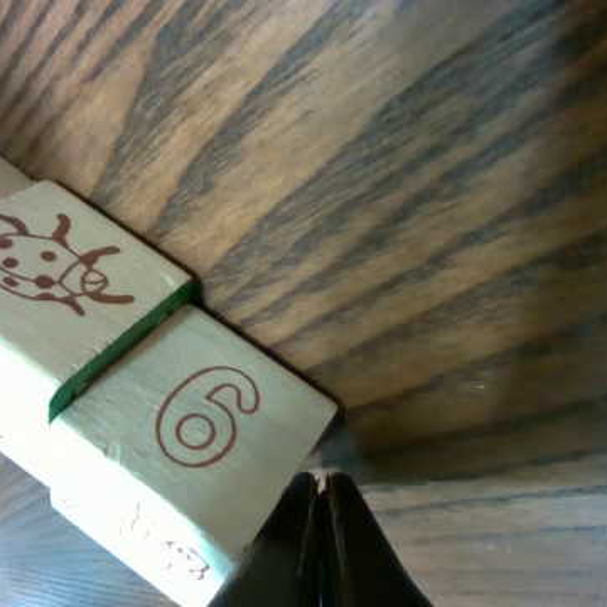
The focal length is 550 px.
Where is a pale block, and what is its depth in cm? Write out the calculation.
Location: (184, 439)
Edge pixels: (106, 545), (250, 346)
Apparent size = √((250 − 106)² + (545 − 346)²) = 246 px
Physical size ≈ 3.8 cm
Depth = focal length × physical size ÷ apparent size = 550 × 3.8 ÷ 246 = 8.5 cm
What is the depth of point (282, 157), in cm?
6.8
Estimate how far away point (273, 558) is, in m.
0.063
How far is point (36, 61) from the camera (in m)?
0.078
